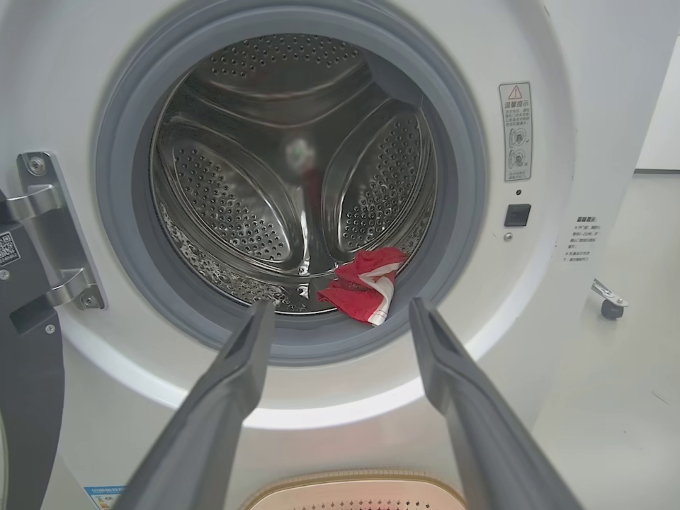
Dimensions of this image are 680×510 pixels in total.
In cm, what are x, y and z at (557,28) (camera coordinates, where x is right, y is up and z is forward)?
(14.9, 15.5, 23.9)

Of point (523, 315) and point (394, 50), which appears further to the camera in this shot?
point (523, 315)

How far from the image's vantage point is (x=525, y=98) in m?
0.264

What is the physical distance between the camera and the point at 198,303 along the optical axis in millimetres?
312

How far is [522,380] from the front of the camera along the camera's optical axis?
376 millimetres

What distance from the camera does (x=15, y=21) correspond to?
0.199 m

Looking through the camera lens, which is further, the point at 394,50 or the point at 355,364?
the point at 355,364

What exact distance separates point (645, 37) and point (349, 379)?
374 millimetres

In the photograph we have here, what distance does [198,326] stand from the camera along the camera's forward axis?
319 millimetres

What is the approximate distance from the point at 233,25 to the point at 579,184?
284 mm

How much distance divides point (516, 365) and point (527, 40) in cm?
30.1

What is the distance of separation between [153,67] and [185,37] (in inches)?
1.15

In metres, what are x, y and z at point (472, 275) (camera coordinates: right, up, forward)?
(0.124, -0.020, 0.327)

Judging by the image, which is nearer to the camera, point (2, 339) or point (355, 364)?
point (2, 339)

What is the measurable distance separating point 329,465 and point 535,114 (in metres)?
0.421

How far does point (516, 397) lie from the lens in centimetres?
38.4

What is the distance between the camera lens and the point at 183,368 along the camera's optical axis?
1.095 feet

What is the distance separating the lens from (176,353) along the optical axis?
328mm

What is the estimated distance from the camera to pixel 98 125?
9.45 inches

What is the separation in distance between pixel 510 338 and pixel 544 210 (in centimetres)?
13.6

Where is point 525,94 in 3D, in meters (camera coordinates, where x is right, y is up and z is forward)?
(0.138, 0.119, 0.262)
